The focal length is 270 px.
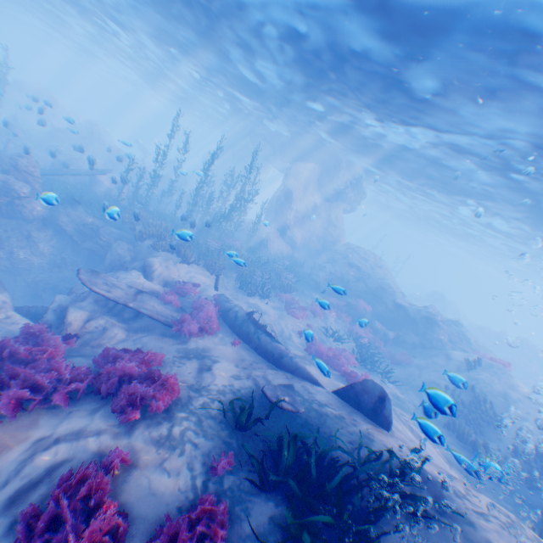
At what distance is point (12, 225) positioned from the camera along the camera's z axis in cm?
1452

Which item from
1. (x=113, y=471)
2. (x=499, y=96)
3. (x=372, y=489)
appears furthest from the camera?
(x=499, y=96)

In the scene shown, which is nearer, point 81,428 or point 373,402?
point 81,428

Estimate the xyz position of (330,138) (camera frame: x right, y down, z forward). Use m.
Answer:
(5.21, -11.73, 23.98)

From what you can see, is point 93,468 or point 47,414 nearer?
point 93,468

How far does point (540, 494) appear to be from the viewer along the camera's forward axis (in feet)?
29.3

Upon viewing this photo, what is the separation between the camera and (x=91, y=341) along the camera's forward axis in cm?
859

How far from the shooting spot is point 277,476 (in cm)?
440

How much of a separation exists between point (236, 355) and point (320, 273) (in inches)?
600

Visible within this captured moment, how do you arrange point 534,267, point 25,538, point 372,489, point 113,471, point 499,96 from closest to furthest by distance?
point 25,538 < point 113,471 < point 372,489 < point 499,96 < point 534,267

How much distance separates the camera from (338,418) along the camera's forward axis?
21.7 ft

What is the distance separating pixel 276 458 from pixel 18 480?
3.67 metres

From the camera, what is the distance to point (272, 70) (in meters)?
16.6

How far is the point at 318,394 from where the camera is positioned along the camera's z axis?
7707 mm

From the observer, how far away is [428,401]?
17.9 ft

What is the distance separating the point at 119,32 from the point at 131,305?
27.9 m

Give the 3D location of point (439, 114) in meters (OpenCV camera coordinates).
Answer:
(7.77, -7.30, 12.59)

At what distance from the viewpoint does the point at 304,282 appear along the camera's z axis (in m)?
23.1

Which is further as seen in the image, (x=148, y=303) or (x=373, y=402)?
(x=148, y=303)

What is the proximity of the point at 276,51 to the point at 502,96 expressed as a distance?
34.8ft

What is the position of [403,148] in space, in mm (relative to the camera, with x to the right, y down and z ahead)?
(8884, -8312, 18281)

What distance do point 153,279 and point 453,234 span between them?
41804 mm

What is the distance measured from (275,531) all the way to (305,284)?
62.9 ft
